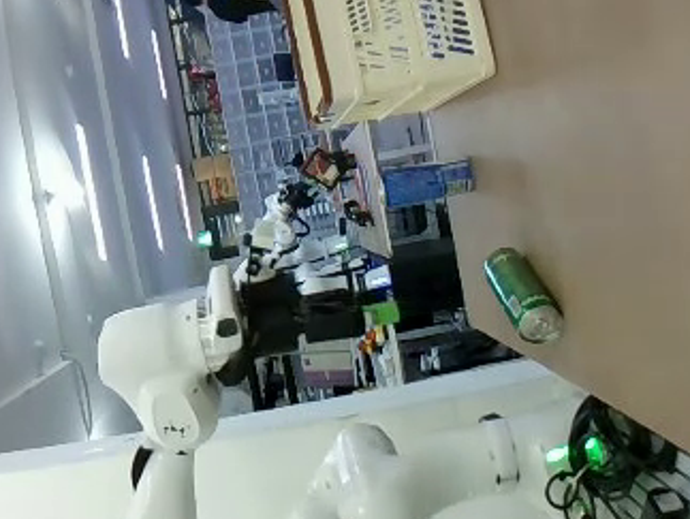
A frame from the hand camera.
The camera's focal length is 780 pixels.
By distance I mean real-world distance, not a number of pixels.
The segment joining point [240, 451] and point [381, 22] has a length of one thousand two hundred sixty-one millimetres.
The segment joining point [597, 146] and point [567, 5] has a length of one hundred nineteen millimetres.
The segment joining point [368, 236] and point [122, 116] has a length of three thousand eighty-two millimetres.
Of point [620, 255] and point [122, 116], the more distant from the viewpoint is point [122, 116].
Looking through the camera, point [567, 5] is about six hundred seven millimetres away.
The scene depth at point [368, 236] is three thousand seventy-four millimetres.
